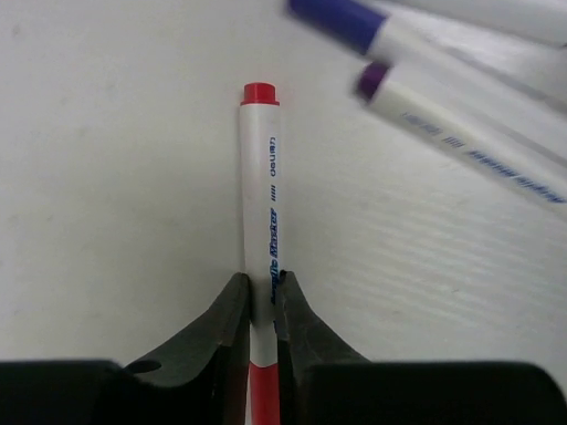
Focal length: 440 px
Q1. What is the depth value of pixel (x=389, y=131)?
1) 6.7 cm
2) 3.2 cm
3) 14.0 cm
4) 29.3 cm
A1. 3

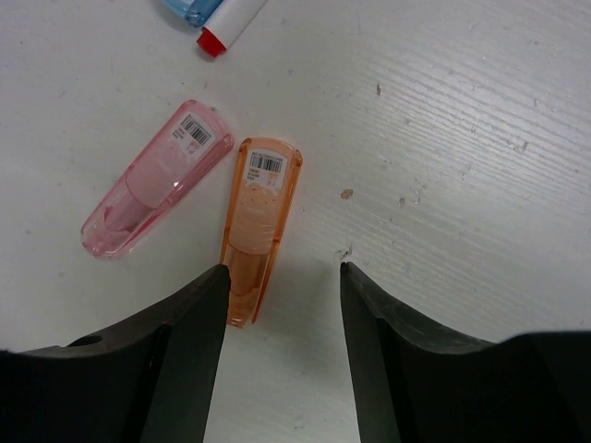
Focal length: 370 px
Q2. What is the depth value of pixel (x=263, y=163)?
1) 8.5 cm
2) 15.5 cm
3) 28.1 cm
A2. 2

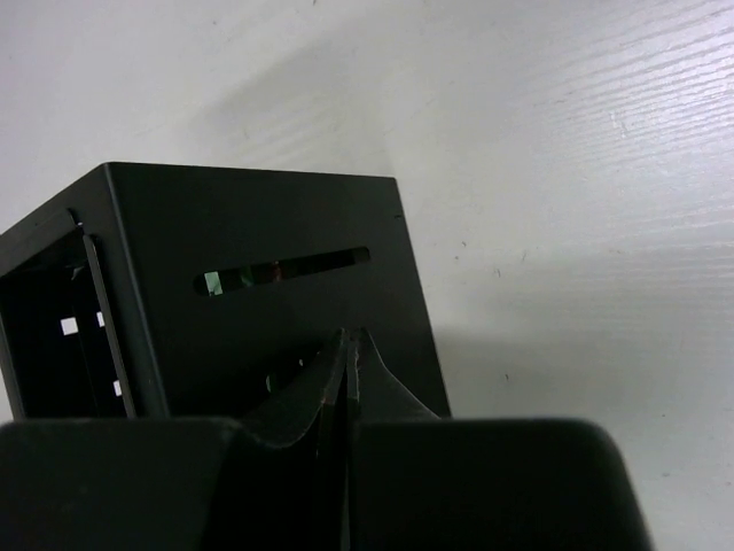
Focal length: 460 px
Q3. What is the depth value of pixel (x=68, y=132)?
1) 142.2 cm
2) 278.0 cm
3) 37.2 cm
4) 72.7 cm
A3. 3

